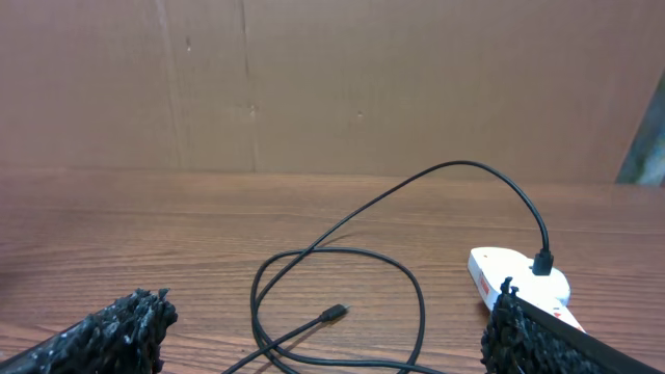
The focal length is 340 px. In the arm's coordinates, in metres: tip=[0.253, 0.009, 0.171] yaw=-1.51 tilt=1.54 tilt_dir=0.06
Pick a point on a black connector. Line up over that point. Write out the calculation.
Black connector: at (543, 260)
Going straight down, the gripper lands: below the image
Offset right in the image ≈ 0.185 m
Offset up in the image ≈ 0.161 m
Image right, in the arm's axes = (cos(yaw), sin(yaw)) = (cos(-1.51), sin(-1.51)) = (0.061, -0.998)
Image up, in the arm's axes = (-sin(yaw), cos(yaw)) = (0.998, 0.061)
Move = offset right × image right + offset up × image up = 0.185 × (0.061, -0.998) + 0.161 × (0.998, 0.061) = (0.172, -0.175) m
Goal = tip + move = (0.253, 0.009) + (0.172, -0.175) = (0.425, -0.166) m
Length of the move = √(0.172² + (-0.175)²) = 0.245 m
Already lined up (within 0.02 m)? 0.245 ≥ 0.02, so no
